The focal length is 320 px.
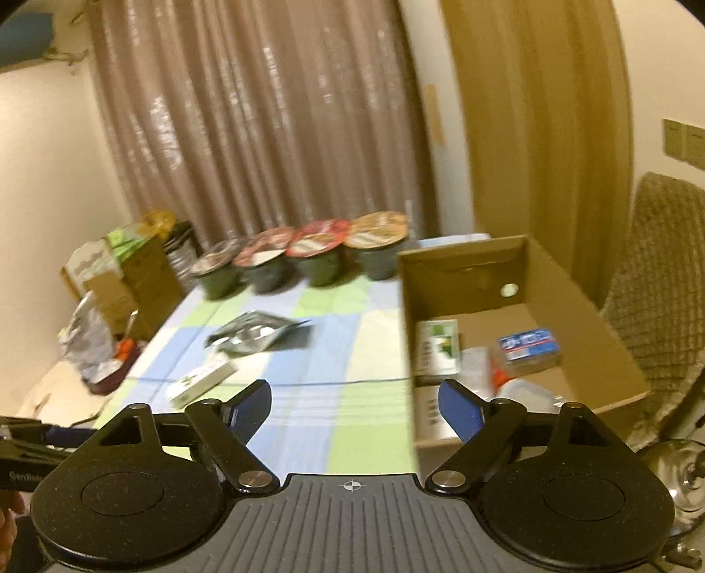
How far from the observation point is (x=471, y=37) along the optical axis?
0.513 meters

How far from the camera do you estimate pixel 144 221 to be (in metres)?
1.618

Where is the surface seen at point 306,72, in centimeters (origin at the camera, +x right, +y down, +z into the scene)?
(-20.8, -109.9, 127.7)

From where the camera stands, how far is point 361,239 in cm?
66.1

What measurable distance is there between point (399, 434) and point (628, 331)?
0.715 m

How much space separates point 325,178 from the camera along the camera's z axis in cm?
158.2

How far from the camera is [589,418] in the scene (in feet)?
0.227

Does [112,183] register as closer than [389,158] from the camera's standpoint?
No

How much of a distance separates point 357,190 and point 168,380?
129.7 cm

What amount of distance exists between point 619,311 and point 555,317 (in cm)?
52.6

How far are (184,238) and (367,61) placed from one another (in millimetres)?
1271

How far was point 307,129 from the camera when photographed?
1436mm

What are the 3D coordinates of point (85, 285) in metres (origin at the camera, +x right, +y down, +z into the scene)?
(-1.135, -0.087, 1.090)

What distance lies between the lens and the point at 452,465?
6.1cm

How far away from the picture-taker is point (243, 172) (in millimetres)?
1506

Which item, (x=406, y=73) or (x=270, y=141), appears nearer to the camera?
(x=406, y=73)

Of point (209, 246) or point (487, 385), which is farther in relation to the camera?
point (209, 246)
